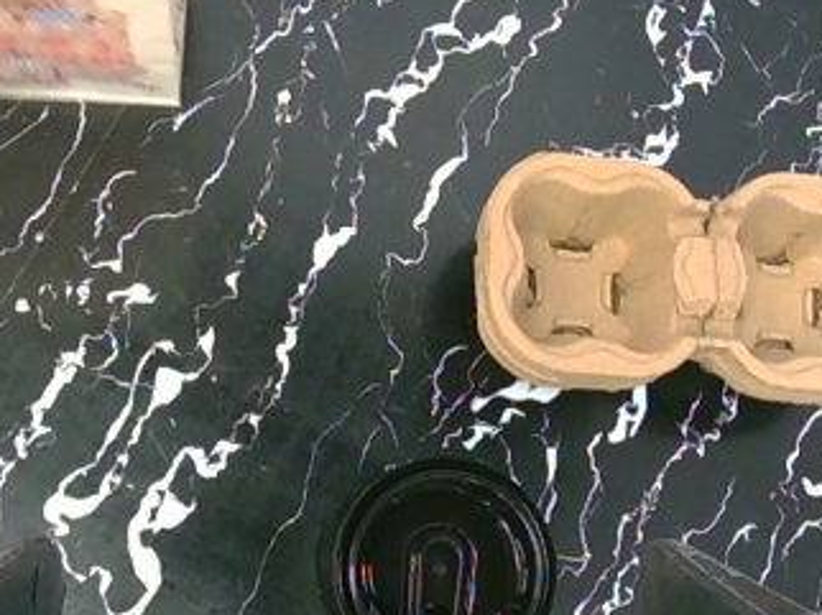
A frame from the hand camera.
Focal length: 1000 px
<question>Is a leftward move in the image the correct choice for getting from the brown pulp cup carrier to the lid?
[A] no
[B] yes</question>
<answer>[B]</answer>
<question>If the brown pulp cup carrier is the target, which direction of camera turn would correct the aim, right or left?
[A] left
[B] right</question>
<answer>[B]</answer>
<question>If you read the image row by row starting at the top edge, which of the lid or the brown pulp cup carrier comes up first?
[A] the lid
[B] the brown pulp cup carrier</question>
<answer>[B]</answer>
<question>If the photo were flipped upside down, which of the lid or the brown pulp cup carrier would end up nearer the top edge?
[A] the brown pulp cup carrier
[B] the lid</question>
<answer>[B]</answer>
